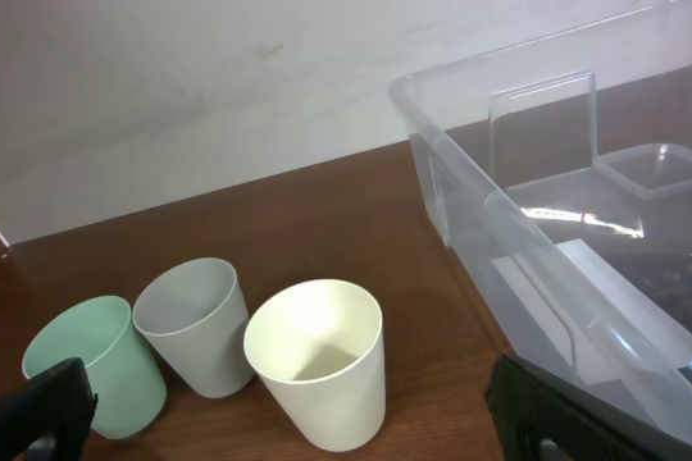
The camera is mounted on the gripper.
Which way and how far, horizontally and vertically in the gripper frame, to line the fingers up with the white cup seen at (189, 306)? left 8.4 cm / down 12.7 cm
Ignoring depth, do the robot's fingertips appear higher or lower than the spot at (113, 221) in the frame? lower
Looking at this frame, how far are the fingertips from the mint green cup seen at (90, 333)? 28.3 cm
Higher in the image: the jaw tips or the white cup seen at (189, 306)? the white cup seen at (189, 306)
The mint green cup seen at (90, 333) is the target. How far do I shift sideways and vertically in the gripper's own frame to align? left 16.0 cm / down 14.2 cm
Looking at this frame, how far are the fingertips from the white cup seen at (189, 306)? 25.2 cm
